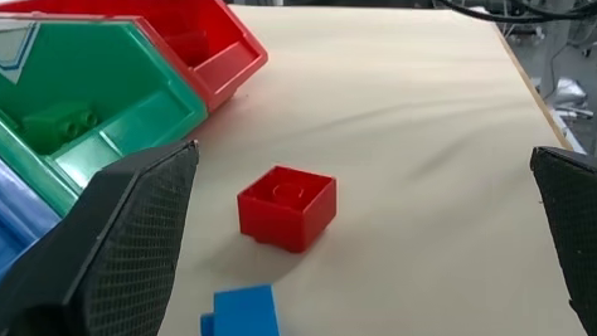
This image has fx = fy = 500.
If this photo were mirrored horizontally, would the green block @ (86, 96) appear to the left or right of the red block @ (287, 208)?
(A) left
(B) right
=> B
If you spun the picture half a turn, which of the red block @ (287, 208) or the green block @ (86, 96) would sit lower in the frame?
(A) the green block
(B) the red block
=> A
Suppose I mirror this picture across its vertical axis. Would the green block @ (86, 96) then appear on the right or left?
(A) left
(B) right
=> B
